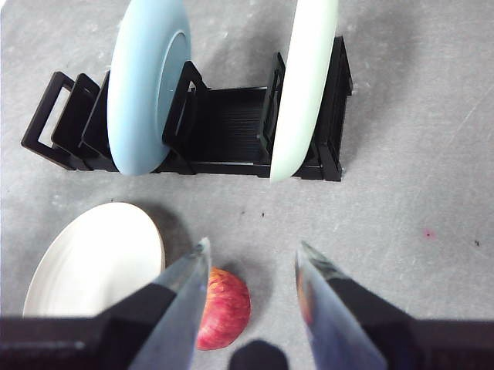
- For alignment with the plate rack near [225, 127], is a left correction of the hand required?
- Yep.
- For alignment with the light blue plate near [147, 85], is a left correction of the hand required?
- Yep.
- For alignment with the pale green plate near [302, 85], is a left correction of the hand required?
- Nope.
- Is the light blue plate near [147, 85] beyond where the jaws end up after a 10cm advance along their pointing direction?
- Yep.
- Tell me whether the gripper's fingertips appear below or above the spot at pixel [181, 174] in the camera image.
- Below.
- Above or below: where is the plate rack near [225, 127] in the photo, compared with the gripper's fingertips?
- Above.
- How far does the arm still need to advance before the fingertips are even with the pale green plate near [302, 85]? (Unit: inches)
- 4.6in.
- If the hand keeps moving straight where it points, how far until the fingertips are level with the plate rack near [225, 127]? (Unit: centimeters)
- 32.3cm.
